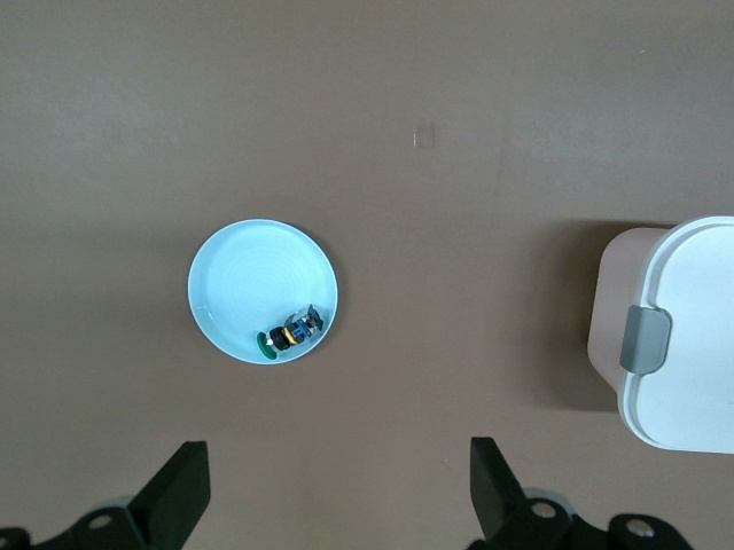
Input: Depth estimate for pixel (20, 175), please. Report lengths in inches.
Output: Depth: 21.1 in.
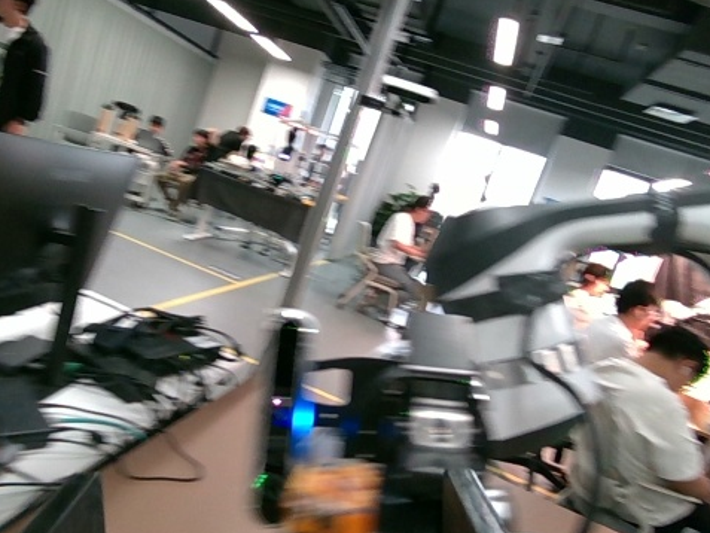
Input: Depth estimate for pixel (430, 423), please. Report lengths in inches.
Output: Depth: 11.2 in.
